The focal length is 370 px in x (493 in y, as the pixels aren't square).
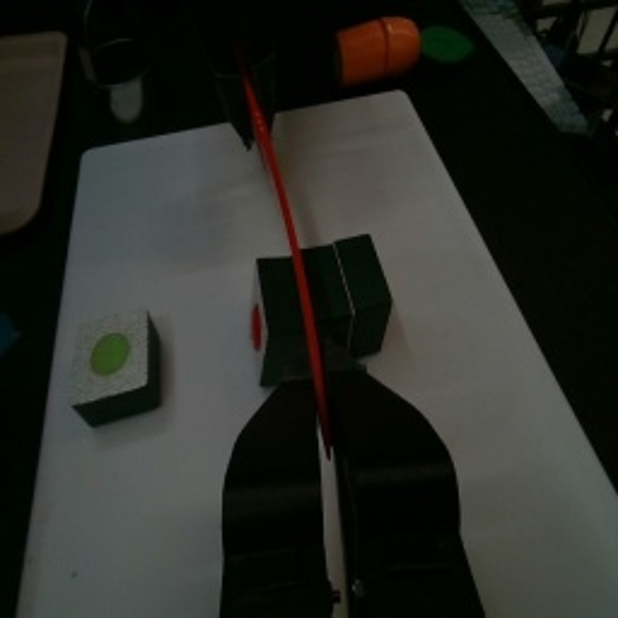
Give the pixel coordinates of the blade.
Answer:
[307, 310]

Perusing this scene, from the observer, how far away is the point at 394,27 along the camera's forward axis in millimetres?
289

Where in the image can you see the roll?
(327,317)

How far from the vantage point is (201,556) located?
15.7 centimetres
